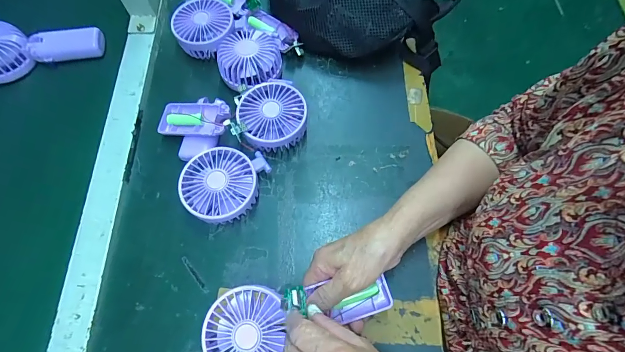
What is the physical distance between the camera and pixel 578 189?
20.9cm

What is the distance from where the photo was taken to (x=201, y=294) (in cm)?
36.6

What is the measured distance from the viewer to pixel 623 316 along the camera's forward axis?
0.18 meters

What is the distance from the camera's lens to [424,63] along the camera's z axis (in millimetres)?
493

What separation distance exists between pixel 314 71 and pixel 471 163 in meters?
0.26

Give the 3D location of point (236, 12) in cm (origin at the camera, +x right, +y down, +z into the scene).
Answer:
(-12.2, -26.0, 52.4)

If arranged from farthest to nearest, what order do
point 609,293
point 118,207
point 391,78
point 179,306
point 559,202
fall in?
point 391,78, point 118,207, point 179,306, point 559,202, point 609,293

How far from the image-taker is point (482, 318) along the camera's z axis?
0.27 metres

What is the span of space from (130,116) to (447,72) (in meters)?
1.36

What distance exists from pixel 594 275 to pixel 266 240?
29.4 centimetres

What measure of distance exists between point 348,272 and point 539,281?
0.474ft

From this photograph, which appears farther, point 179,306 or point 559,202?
point 179,306

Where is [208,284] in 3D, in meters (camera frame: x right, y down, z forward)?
(-0.117, 0.122, 0.370)

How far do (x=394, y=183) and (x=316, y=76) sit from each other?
0.20 metres

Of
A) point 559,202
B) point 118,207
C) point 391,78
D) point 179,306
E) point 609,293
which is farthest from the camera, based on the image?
point 391,78

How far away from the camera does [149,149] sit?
43.6 centimetres

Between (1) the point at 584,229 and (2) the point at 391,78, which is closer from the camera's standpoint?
(1) the point at 584,229

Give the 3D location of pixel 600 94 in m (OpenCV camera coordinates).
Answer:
(0.197, -0.056, 0.225)

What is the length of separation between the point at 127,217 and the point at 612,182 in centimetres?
45.5

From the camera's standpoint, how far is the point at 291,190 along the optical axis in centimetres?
41.2

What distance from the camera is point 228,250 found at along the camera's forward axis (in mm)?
386

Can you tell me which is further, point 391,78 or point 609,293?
point 391,78

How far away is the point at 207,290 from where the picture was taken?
1.206 ft
